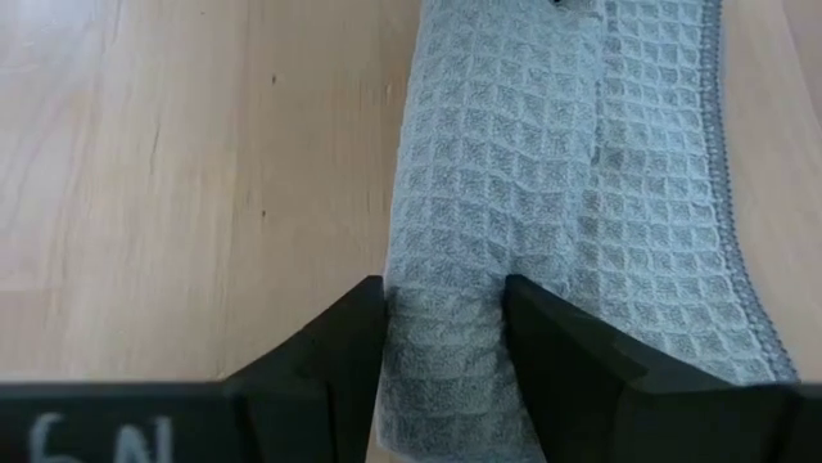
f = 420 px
### left or right of the gripper, the grey-green waffle towel near 560,187?
right

### What distance is the grey-green waffle towel near 560,187 from the camera at? In metres, please.
0.116

